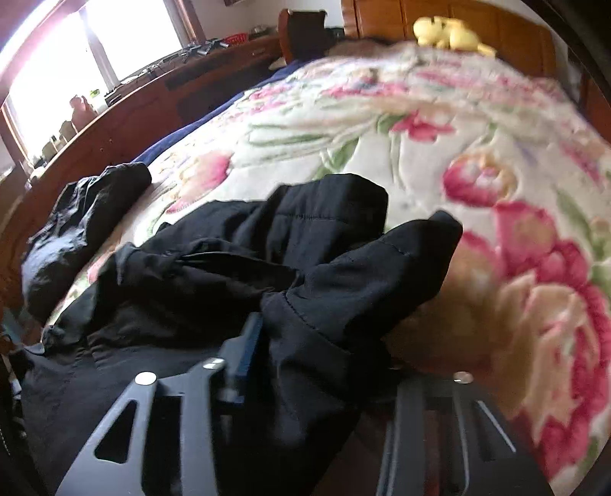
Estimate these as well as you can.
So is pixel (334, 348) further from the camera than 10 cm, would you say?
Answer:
nope
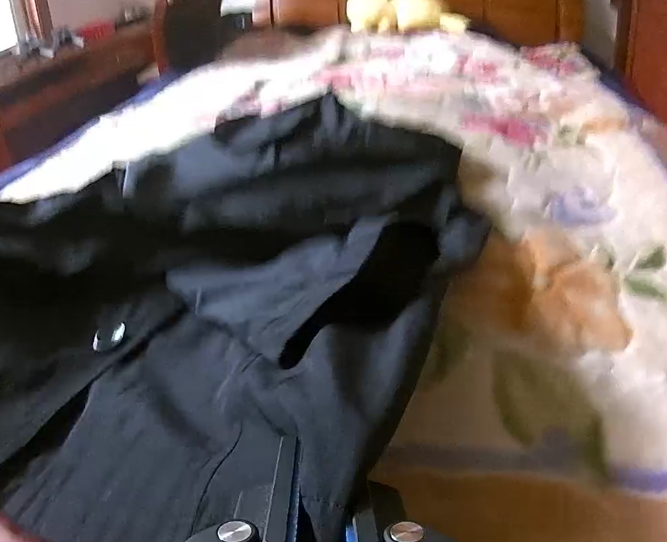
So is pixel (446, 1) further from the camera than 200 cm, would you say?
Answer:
nope
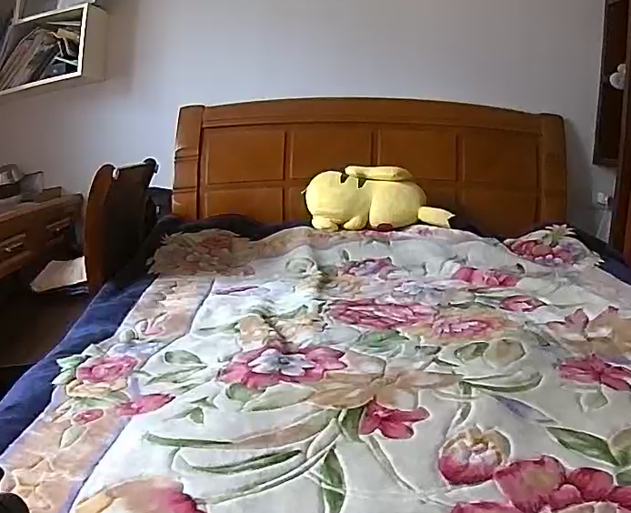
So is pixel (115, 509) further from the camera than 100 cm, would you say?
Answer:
nope
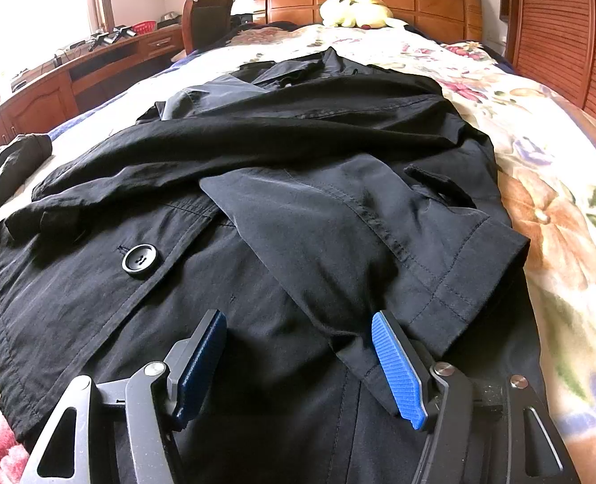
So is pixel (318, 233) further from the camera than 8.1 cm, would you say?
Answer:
yep
